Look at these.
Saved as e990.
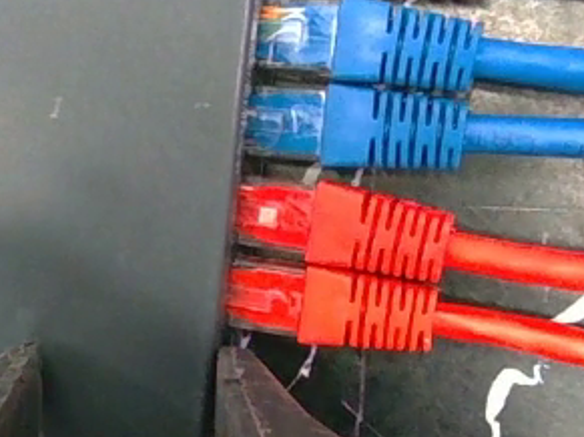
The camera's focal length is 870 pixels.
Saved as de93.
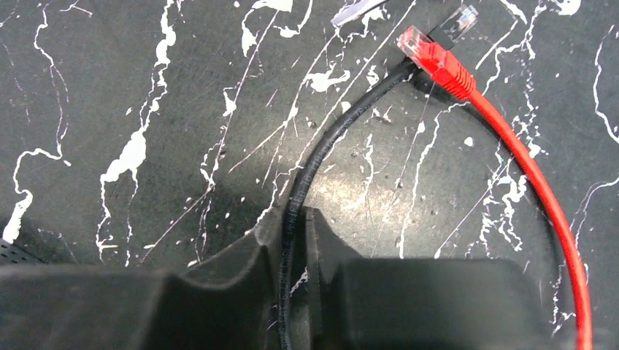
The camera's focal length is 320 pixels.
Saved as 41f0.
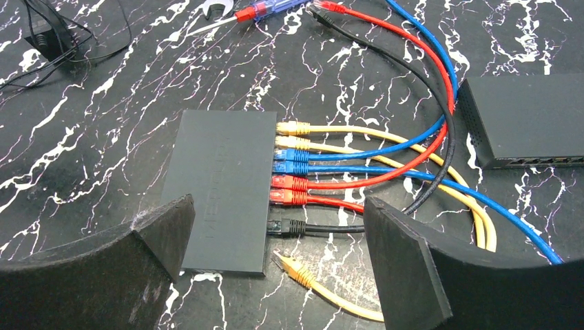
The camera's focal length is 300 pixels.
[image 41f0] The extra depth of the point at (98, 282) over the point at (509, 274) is 2.5cm.
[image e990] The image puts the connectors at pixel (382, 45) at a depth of 13.7cm.
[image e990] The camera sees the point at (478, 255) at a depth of 14.3cm.
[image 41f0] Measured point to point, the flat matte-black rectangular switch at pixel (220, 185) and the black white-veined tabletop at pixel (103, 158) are 14.7cm apart.
